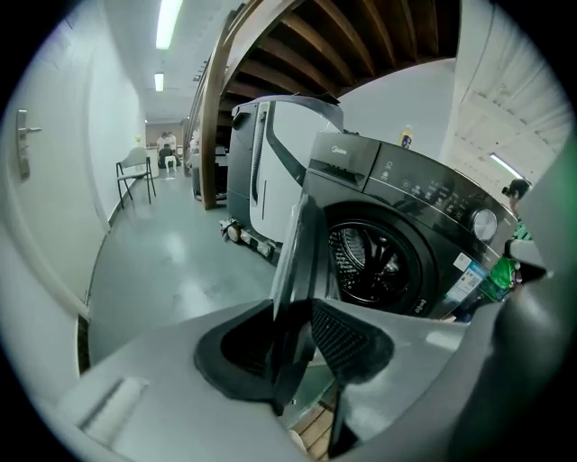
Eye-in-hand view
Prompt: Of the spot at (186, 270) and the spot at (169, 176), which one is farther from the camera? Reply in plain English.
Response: The spot at (169, 176) is more distant.

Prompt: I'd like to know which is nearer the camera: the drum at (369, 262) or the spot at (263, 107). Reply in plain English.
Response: Closer: the spot at (263, 107)

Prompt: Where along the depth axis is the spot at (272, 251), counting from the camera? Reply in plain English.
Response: Roughly 0.916 m.

